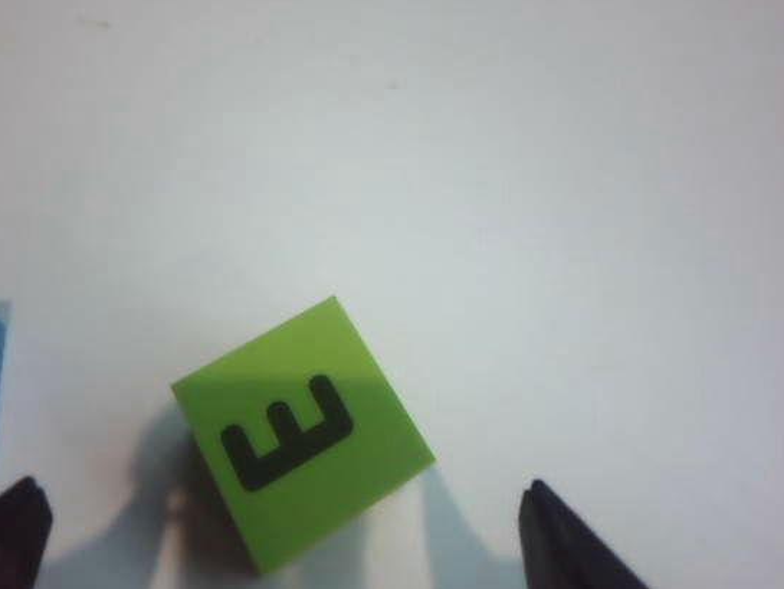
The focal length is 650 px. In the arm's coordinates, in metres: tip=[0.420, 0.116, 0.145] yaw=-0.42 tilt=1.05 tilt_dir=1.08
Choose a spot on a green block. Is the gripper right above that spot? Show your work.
Green block: at (304, 431)
Where the gripper would land: (273, 540)
Offset right in the picture ≈ 0.005 m
Offset up in the picture ≈ 0.025 m
Picture right, in the arm's axes = (cos(yaw), sin(yaw)) = (cos(-0.42), sin(-0.42)) = (0.913, -0.408)
Picture up, in the arm's axes = (-sin(yaw), cos(yaw)) = (0.408, 0.913)
Move = offset right × picture right + offset up × picture up = 0.005 × (0.913, -0.408) + 0.025 × (0.408, 0.913) = (0.015, 0.021) m
Target = tip + move = (0.420, 0.116) + (0.015, 0.021) = (0.435, 0.137) m
Distance to move = √(0.015² + 0.021²) = 0.026 m
Lined up (within 0.02 m)? 0.026 ≥ 0.02, so no
